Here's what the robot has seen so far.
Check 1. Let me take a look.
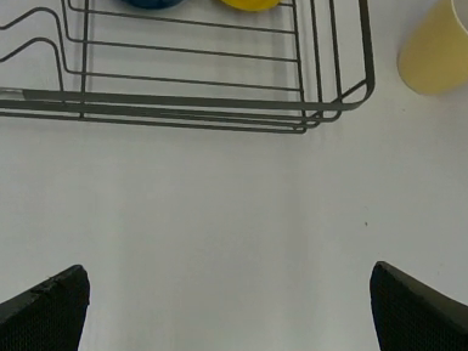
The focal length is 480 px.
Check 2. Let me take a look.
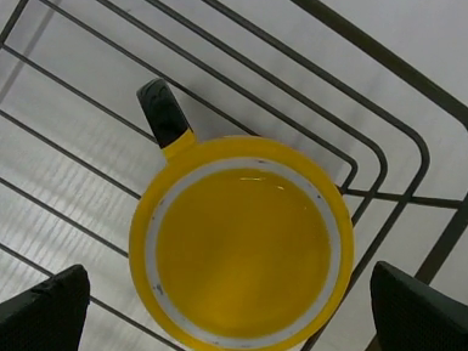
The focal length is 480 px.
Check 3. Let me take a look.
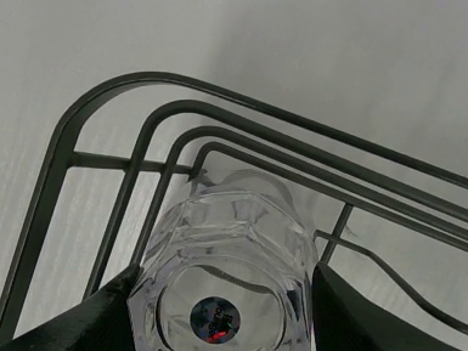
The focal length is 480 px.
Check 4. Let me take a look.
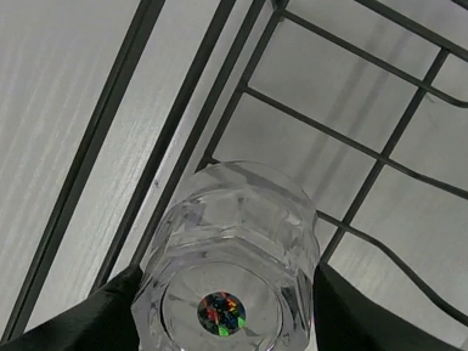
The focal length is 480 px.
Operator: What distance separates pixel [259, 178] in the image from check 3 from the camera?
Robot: Roughly 20.4 centimetres
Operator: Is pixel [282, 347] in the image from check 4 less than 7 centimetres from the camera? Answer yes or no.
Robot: No
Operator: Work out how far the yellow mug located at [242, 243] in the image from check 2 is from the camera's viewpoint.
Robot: Roughly 16.8 centimetres
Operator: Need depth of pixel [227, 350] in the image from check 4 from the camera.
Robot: Roughly 12.5 centimetres
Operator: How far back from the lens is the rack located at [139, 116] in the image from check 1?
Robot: Roughly 39.2 centimetres
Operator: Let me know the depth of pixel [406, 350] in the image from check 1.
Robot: Roughly 11.2 centimetres
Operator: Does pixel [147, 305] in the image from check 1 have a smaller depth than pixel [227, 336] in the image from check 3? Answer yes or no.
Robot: No
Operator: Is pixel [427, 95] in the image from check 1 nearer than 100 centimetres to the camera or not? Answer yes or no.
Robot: Yes
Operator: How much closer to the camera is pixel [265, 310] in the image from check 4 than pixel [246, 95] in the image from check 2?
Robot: 14.7 centimetres
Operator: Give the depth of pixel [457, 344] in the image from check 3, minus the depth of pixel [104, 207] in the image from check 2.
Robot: -5.7 centimetres
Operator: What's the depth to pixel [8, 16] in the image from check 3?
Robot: Roughly 21.0 centimetres
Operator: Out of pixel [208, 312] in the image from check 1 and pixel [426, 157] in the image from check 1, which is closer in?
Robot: Pixel [208, 312] in the image from check 1
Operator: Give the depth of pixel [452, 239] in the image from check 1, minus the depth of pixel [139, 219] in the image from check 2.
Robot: 28.5 centimetres
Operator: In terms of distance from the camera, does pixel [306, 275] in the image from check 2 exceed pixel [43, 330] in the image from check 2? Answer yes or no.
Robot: Yes
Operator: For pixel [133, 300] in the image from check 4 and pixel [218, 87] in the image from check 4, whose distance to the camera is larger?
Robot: Pixel [218, 87] in the image from check 4
